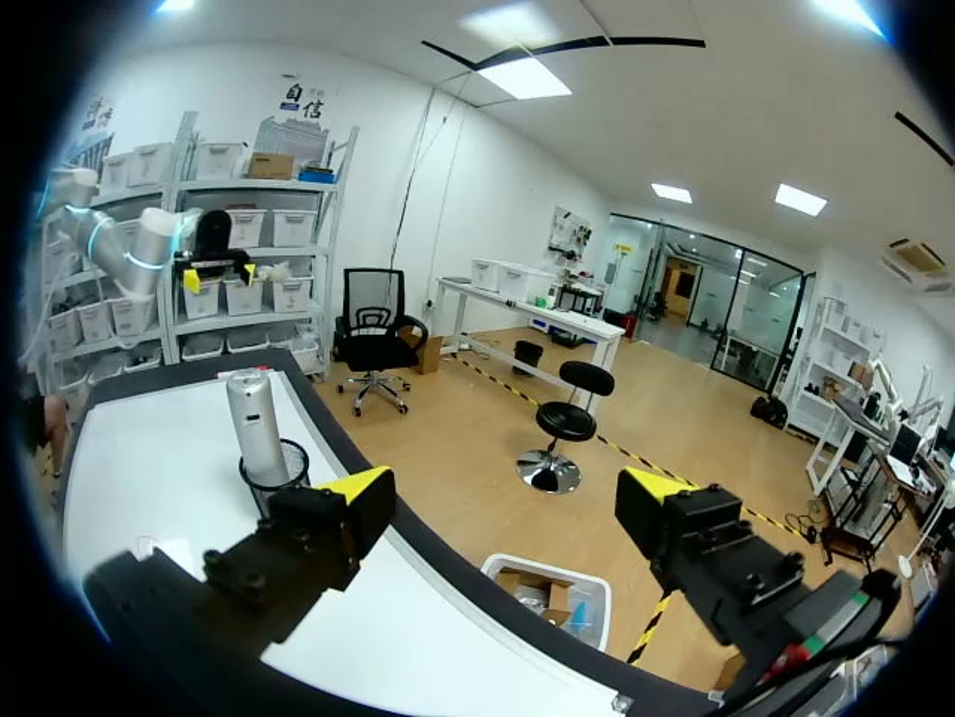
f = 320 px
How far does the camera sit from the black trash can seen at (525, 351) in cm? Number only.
284.8

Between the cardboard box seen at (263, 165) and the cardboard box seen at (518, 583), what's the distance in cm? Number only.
243.9

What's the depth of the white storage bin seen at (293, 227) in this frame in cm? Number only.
151.6

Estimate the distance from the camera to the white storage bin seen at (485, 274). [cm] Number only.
239.8

